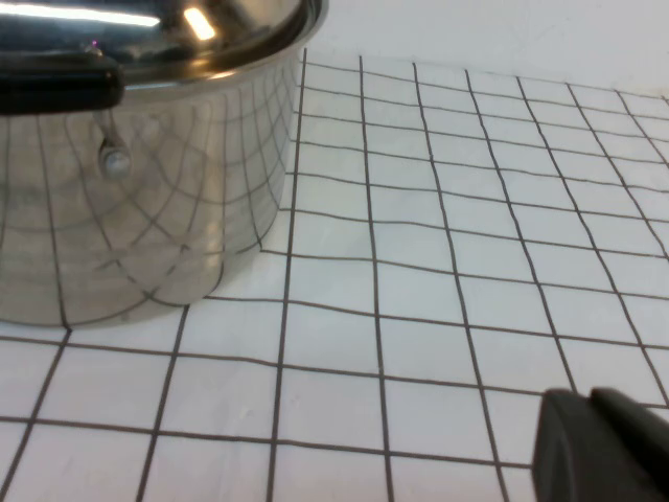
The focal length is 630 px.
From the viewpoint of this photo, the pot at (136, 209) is 24.1 cm away.
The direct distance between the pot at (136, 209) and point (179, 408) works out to 8.4 cm.
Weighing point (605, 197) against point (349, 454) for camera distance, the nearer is point (349, 454).
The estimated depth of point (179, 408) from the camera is 26.3 cm.
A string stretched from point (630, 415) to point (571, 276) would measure 27.9 cm.
